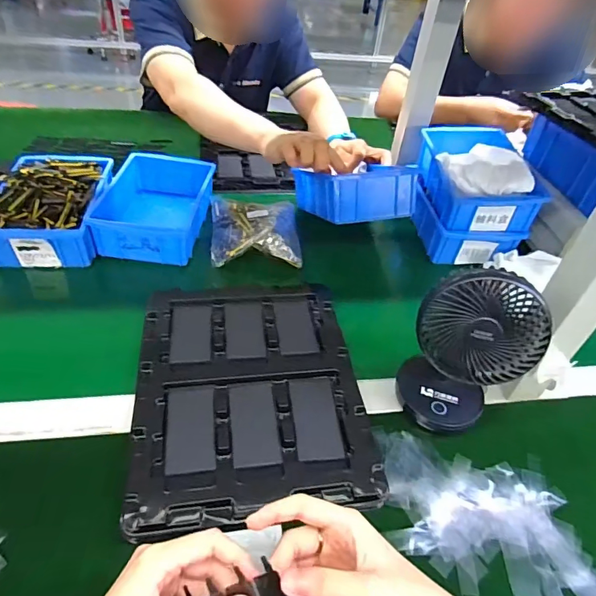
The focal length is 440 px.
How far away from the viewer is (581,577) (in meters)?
0.367

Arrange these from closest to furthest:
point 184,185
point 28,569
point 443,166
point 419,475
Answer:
point 28,569 → point 419,475 → point 443,166 → point 184,185

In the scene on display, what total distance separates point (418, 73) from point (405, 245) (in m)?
0.279

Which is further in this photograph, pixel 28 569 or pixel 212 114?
pixel 212 114

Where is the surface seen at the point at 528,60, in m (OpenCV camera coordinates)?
(0.545, -0.562, 1.042)

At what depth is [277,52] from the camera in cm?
97.2

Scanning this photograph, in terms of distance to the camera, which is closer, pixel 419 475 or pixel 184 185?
pixel 419 475

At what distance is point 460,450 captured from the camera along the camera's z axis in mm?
444

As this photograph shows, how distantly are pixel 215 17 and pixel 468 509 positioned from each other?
0.946 m

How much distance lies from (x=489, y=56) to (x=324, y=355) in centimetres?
98.4

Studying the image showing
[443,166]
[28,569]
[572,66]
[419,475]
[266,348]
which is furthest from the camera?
[572,66]

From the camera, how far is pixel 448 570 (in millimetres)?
364

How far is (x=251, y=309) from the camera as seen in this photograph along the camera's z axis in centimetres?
52.9

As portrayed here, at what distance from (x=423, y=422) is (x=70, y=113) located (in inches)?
37.73

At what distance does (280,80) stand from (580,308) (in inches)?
33.58

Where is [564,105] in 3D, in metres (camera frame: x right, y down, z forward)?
(0.402, -0.291, 0.665)

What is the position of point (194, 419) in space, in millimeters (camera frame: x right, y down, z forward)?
(-98, 115, 417)

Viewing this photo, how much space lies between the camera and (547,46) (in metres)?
1.000

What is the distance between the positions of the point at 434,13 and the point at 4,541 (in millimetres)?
788

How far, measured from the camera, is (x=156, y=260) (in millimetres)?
605

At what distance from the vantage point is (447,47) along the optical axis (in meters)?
0.662

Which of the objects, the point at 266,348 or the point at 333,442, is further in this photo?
the point at 266,348

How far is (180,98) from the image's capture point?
2.400 ft
